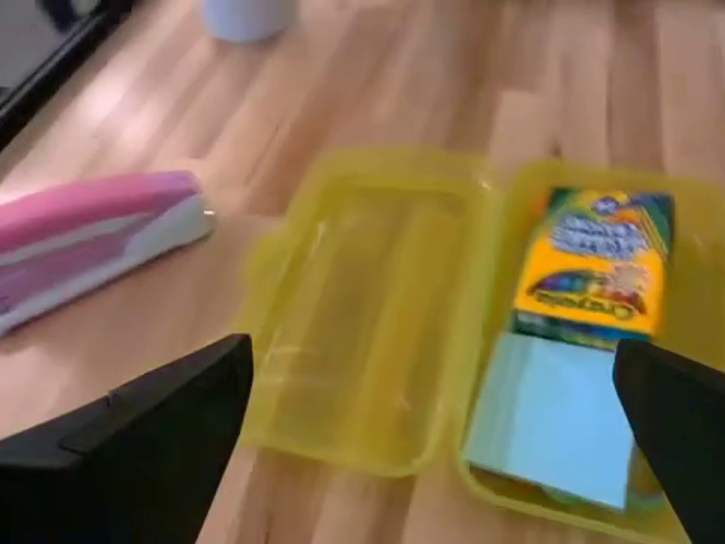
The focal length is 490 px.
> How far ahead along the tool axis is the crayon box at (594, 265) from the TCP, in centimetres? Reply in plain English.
In the gripper's forward direction, the gap from the tips to the crayon box at (594, 265) measures 16.6 cm.
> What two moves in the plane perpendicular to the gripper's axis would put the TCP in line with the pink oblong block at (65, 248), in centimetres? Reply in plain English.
The alignment correction needed for the pink oblong block at (65, 248) in the gripper's own frame is 21.8 cm to the left and 3.1 cm down.
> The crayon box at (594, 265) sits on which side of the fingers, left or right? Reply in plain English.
To bring the tool in line with the crayon box at (594, 265), nudge it right.
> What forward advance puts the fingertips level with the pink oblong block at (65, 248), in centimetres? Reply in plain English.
The pink oblong block at (65, 248) lies ahead of the gripper tips, along the gripper axis, by 19.1 cm.
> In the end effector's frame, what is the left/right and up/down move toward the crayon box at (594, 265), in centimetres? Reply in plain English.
To center the crayon box at (594, 265) on the tool axis, the gripper moves 9.9 cm to the right and 3.3 cm down.
